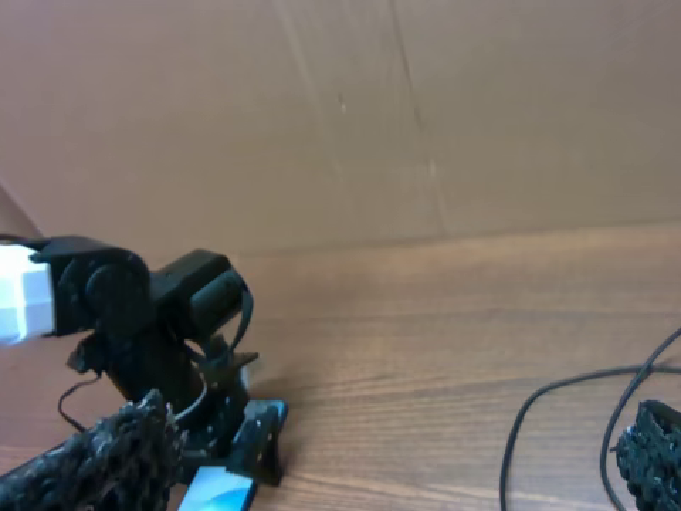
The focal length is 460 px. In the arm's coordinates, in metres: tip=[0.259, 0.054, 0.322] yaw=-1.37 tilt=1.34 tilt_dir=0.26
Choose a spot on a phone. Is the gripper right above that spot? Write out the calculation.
Phone: pixel (220, 490)
Where the gripper would land: below the picture
Gap right in the picture ≈ -0.264 m
Gap up in the picture ≈ 0.152 m
Picture right, in the arm's axes = (cos(yaw), sin(yaw)) = (cos(-1.37), sin(-1.37)) = (0.199, -0.980)
Picture up, in the arm's axes = (-sin(yaw), cos(yaw)) = (0.980, 0.199)
Move = gap right * picture right + gap up * picture up = -0.264 * (0.199, -0.980) + 0.152 * (0.980, 0.199) = (0.096, 0.289) m
Target = tip + move = (0.259, 0.054) + (0.096, 0.289) = (0.355, 0.343) m
Length of the move = sqrt(0.096^2 + 0.289^2) = 0.305 m
Lined up (within 0.02 m)? 0.305 >= 0.02, so no
